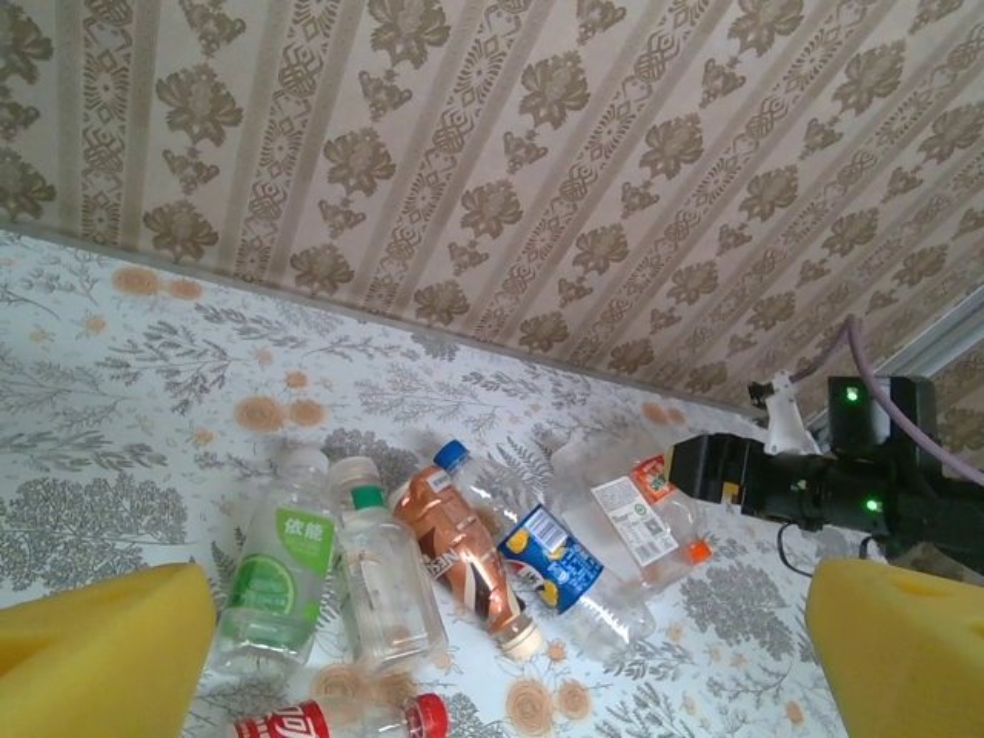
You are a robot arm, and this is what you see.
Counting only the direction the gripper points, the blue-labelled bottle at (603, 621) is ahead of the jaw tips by 275 mm.
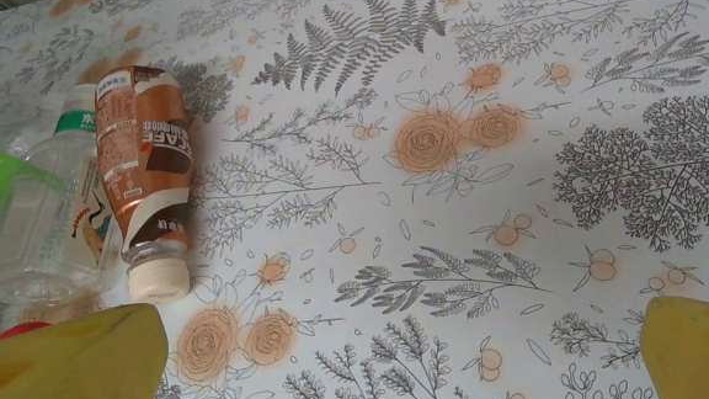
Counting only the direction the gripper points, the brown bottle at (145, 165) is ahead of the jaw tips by 196 mm.
